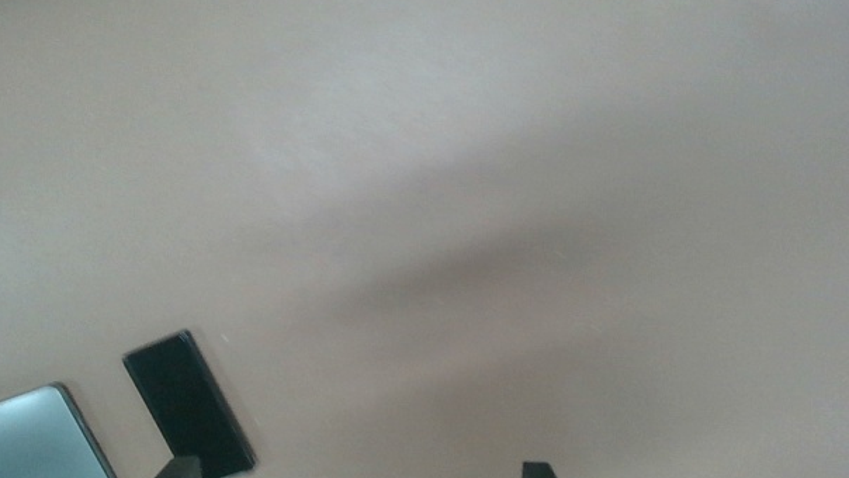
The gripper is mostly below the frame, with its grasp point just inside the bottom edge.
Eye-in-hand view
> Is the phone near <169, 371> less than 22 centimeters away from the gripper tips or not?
no
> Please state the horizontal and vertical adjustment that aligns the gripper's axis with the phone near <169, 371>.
left: 21.2 centimeters, then down: 7.5 centimeters
